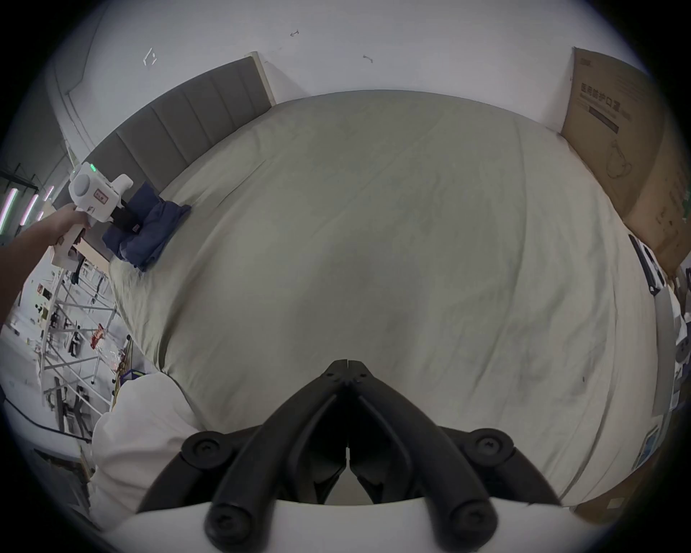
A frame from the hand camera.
If I'm looking through this camera, how far away is the spot at (327, 179) (millimetres)? Answer: 295
Measure the straight-line distance from the spot at (454, 158) to the spot at (382, 200). Use millimetres. Answer: 178
does the spot at (261, 221) exceed 460 millimeters in distance from the camera Answer: No
So is the spot at (463, 319) further from the camera than 100 millimeters, would you say? Answer: Yes
